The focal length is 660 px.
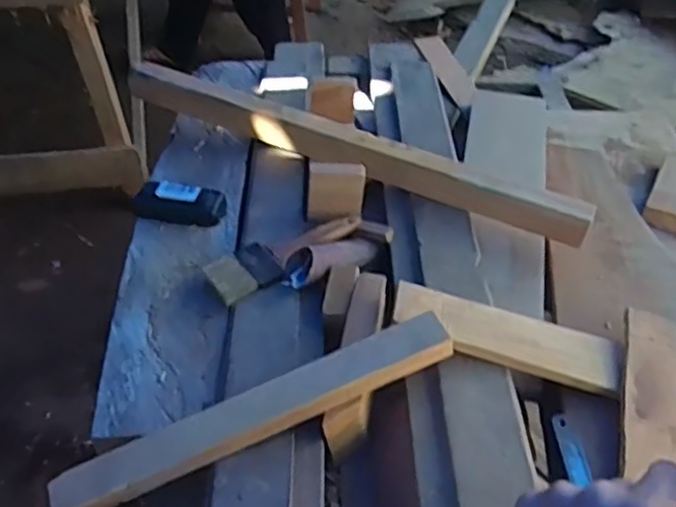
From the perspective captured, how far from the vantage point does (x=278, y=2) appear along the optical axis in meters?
2.097

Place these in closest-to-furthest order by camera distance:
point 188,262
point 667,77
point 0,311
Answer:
point 188,262 → point 0,311 → point 667,77

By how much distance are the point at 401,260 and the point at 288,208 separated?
15.3cm

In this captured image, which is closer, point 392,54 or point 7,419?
point 392,54

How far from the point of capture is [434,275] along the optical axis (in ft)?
2.343

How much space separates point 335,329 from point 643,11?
2087 mm

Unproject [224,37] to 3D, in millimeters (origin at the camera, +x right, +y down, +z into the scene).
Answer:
(-416, -797, 2433)

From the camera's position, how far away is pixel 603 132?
990 mm

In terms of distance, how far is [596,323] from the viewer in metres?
0.707

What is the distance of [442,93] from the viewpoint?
3.202ft

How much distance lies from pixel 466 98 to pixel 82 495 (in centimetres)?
73.6

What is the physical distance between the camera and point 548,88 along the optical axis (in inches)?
44.60

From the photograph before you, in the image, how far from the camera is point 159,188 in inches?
30.36

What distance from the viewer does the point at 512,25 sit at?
2376 millimetres

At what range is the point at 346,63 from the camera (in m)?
1.091

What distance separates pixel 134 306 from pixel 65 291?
1.028m

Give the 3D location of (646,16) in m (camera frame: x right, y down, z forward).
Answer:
(1.028, -0.791, 2.208)

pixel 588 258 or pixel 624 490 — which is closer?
pixel 624 490

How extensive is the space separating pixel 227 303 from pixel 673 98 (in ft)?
5.442

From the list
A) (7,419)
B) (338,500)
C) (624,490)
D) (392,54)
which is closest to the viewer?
(624,490)

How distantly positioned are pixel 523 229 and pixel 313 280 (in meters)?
0.252

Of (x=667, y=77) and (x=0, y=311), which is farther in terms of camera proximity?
(x=667, y=77)

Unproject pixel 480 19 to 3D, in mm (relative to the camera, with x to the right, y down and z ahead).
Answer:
(262, -429, 1215)
